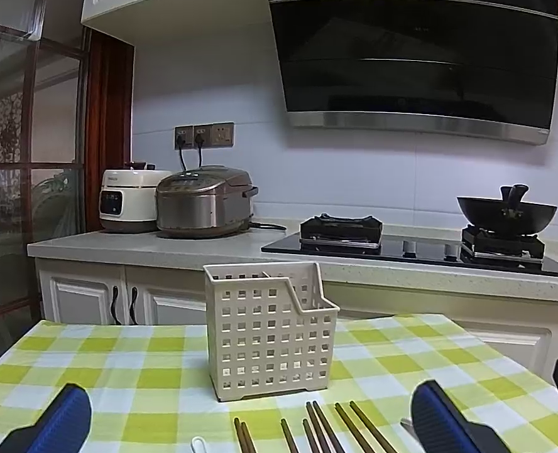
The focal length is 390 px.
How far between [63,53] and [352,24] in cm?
113.3

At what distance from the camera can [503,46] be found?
3.096 ft

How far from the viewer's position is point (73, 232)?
4.965 feet

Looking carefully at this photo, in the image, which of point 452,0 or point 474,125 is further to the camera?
point 474,125

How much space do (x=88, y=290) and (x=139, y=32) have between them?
107.4 centimetres

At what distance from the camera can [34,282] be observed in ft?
4.169

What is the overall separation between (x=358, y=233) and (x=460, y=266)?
0.305 m

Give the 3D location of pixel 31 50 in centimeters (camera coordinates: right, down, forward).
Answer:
(-91.1, -71.2, 115.1)

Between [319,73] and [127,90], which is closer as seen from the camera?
[319,73]

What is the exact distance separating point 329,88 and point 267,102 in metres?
0.300

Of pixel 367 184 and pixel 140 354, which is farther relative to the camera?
pixel 367 184

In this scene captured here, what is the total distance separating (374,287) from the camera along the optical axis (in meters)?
0.784

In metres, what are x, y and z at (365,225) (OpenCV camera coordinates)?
(0.229, -0.006, 1.014)

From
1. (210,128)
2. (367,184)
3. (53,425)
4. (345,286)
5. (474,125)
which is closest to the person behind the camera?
(53,425)

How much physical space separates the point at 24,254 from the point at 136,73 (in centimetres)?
92.0

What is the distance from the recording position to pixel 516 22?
88.7 centimetres

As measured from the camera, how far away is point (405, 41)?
1.038 meters

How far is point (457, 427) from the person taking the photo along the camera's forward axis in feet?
0.274

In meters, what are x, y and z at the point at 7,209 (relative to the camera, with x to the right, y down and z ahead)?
(-0.952, -0.093, 1.134)

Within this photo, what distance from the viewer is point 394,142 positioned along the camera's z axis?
1.301 meters

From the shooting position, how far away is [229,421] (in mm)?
373

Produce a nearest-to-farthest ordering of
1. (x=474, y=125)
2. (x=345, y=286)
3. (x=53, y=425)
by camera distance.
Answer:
1. (x=53, y=425)
2. (x=345, y=286)
3. (x=474, y=125)

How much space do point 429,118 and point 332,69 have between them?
0.345m
